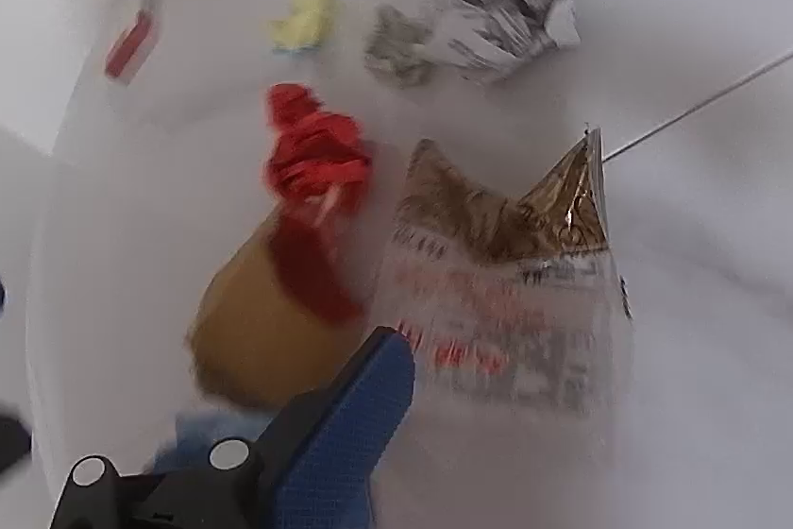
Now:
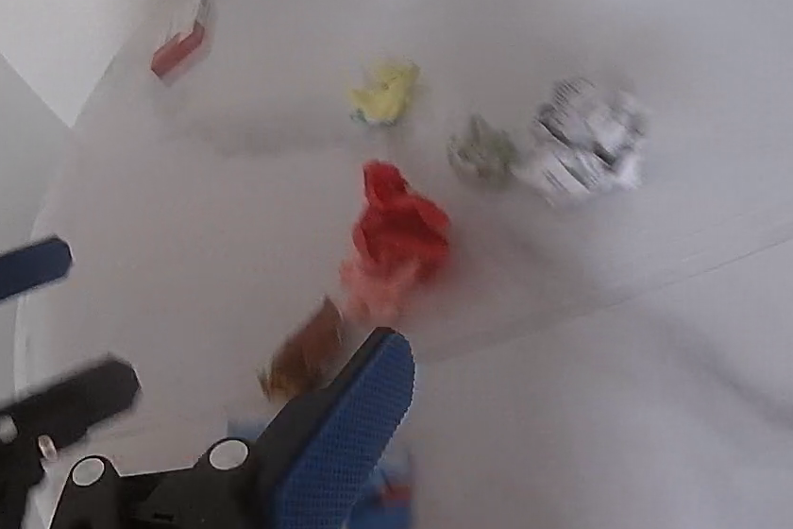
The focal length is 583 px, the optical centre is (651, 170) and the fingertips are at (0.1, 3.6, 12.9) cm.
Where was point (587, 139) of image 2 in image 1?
out of view
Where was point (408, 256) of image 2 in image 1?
[324, 183]
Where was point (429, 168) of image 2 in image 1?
[347, 81]
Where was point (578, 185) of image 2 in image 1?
[499, 52]
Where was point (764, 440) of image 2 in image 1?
[773, 342]
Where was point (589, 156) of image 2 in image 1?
[509, 14]
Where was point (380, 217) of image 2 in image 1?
[292, 146]
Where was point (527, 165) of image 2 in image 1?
[430, 38]
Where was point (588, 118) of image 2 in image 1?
out of view
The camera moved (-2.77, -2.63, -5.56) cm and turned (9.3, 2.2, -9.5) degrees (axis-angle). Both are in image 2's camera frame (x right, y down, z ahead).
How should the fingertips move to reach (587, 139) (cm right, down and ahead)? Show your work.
Same point in image 1: out of view, so can't triangulate
Depth: about 26.9 cm
Right of the camera = (x - centre x) * depth / focal length = (587 - 651) * 26.9 / 583 = -3.0 cm
Down from the camera = (y - centre y) * depth / focal length = (139 - 170) * 26.9 / 583 = -1.4 cm
Offset = (right, down, depth) - fingertips = (-3.0, -1.4, 26.9) - (0.1, 3.6, 12.9) = (-3.1, -5.0, 14.0) cm
Between the fingers? no
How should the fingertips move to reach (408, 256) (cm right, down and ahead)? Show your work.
Same point in image 1: (324, 183)
Lens distortion: too large to triangulate
Depth: about 26.2 cm
Right of the camera: about -11.8 cm
Down from the camera: about 4.2 cm
Offset = (right, down, depth) - fingertips = (-11.8, 4.2, 26.2) - (0.1, 3.6, 12.9) = (-11.9, 0.6, 13.3) cm
Between the fingers? no
